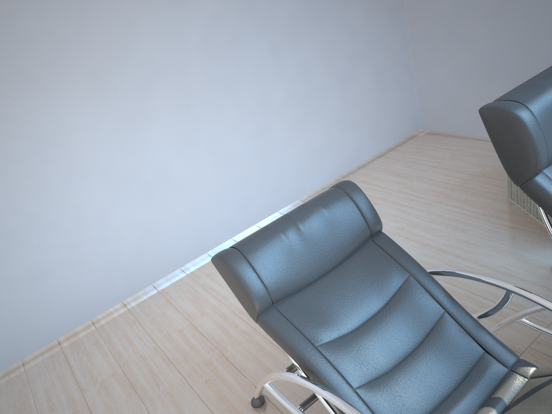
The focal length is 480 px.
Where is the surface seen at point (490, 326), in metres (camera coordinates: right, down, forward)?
(1.11, 0.62, 2.47)

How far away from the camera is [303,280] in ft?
6.46

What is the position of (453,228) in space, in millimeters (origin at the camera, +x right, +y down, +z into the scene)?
(1237, 148, 3330)

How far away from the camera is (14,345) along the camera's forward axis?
125 inches

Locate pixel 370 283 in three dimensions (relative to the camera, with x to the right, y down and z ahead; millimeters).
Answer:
(394, 322, 2002)

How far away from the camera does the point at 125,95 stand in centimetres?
321

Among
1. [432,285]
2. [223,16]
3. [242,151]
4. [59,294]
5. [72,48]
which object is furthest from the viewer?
[242,151]

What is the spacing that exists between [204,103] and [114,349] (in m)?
1.82

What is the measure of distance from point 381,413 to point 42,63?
267 cm

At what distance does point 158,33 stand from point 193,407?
2374 millimetres

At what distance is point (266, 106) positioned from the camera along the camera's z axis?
3856mm

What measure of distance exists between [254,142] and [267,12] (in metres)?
1.00

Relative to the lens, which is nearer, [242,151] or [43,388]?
[43,388]

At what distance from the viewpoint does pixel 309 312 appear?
1.89 meters

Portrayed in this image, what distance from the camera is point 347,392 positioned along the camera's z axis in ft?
5.51

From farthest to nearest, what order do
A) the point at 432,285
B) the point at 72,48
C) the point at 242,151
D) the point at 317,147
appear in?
the point at 317,147, the point at 242,151, the point at 72,48, the point at 432,285

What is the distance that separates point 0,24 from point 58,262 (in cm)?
150

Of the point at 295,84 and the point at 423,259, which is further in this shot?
the point at 295,84

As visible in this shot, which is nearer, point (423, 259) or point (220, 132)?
point (423, 259)

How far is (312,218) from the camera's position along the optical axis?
2.05 meters

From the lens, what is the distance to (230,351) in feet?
9.22

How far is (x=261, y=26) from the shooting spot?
3.67 metres

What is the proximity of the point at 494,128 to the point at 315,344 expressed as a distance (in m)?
1.04
